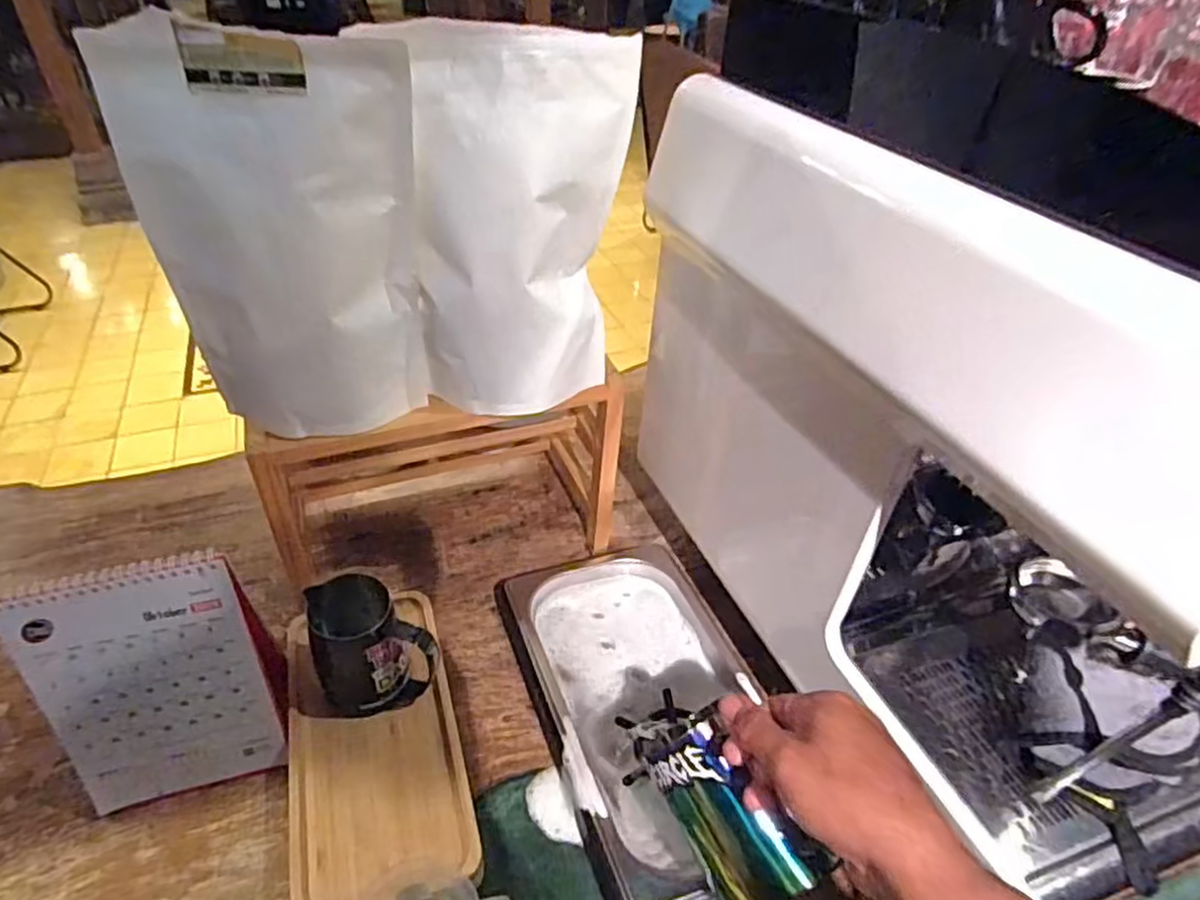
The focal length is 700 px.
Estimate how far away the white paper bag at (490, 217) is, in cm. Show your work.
Opposite edges: (485, 21), (485, 416)
Physical span ~ 30.7 cm
Span in pixels = 416 - 21 = 395 px
Depth = focal length * physical span / span in pixels = 700 * 30.7 / 395 = 54.4 cm
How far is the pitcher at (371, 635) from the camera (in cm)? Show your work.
Opposite edges: (366, 573), (366, 716)
Physical span ~ 12.0 cm
Span in pixels = 716 - 573 = 143 px
Depth = focal length * physical span / span in pixels = 700 * 12.0 / 143 = 58.7 cm
